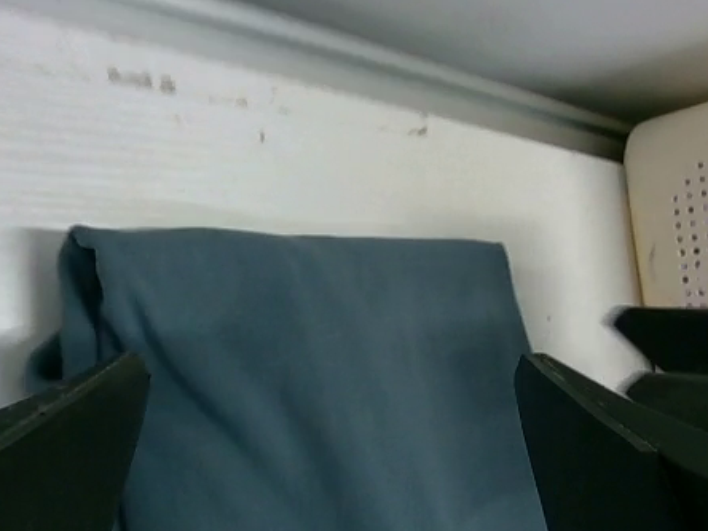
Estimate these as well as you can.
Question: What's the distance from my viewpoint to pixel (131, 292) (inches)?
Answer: approx. 7.6 in

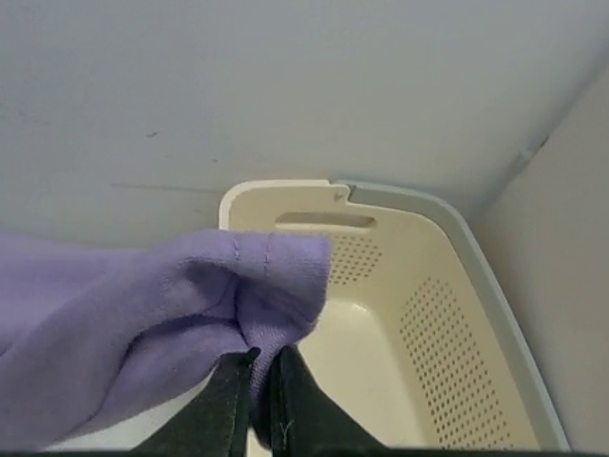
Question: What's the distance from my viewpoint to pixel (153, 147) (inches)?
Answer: approx. 20.0 in

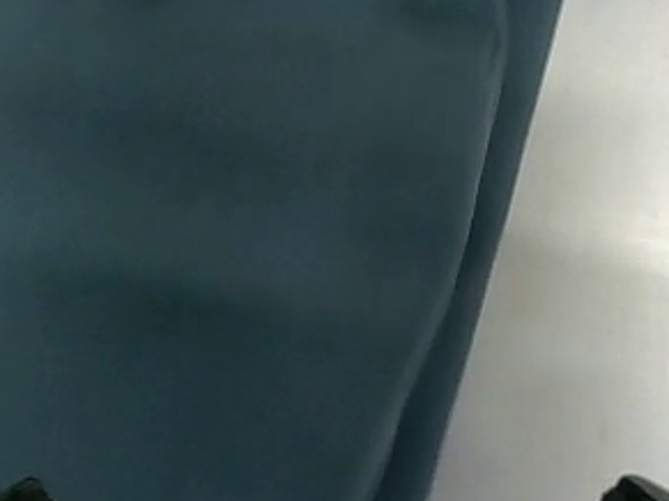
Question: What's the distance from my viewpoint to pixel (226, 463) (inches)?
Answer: approx. 9.0 in

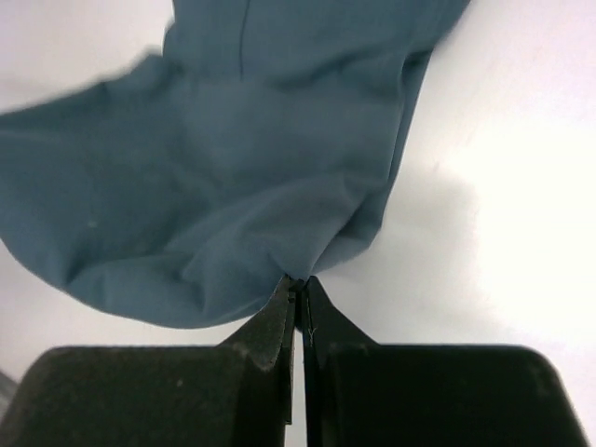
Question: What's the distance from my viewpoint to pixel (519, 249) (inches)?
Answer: approx. 9.3 in

